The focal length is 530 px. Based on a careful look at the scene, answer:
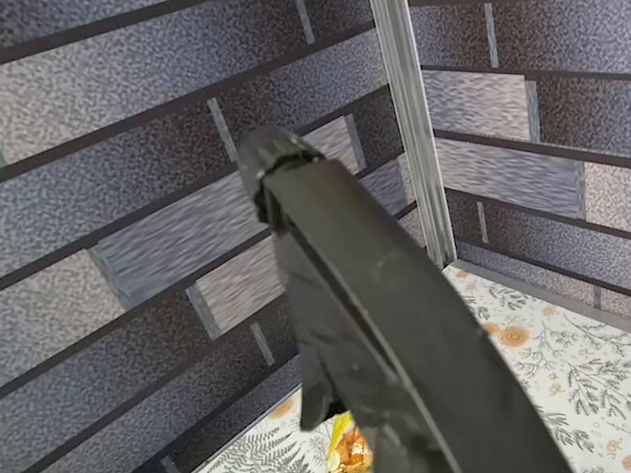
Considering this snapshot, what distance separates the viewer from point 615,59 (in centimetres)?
53.2

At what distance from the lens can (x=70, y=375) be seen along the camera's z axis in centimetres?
64.1

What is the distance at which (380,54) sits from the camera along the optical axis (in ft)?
2.567

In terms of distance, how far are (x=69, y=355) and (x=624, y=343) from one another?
0.638m

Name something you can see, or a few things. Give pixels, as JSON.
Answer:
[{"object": "black spray nozzle", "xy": [379, 338]}]

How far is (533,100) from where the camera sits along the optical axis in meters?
0.644

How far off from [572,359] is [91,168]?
0.573 metres

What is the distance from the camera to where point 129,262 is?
25.61 inches

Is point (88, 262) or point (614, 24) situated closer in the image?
point (614, 24)

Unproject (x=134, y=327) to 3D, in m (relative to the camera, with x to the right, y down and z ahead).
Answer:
(-0.194, 0.099, 0.667)

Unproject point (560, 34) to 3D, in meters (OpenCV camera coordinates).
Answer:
(0.279, -0.215, 0.573)

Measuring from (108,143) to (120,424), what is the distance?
30.1cm

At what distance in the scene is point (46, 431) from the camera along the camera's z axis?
63.9 centimetres

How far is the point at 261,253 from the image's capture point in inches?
29.08

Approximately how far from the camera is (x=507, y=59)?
65.0 centimetres

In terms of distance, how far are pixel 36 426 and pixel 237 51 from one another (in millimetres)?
436

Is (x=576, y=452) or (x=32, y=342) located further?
(x=32, y=342)

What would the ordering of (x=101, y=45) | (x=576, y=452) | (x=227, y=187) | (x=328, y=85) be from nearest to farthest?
(x=576, y=452)
(x=101, y=45)
(x=227, y=187)
(x=328, y=85)
